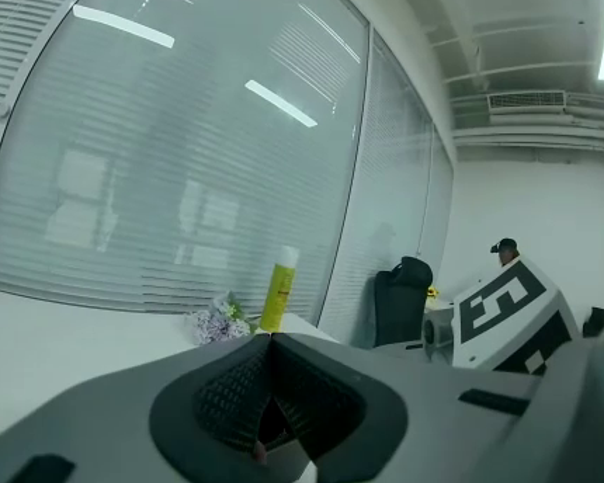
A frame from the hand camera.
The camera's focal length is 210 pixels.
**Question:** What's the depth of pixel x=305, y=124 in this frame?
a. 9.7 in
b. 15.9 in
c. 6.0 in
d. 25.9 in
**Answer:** d. 25.9 in

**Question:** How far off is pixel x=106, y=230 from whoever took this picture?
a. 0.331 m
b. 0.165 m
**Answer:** a. 0.331 m

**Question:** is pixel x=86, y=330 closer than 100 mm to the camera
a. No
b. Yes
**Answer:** a. No

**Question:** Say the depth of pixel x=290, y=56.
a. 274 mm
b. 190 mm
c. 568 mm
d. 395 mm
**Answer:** c. 568 mm

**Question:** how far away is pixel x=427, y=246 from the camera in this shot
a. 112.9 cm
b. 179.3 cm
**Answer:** b. 179.3 cm

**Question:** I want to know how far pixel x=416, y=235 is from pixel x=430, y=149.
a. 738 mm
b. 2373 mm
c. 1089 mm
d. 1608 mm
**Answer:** a. 738 mm

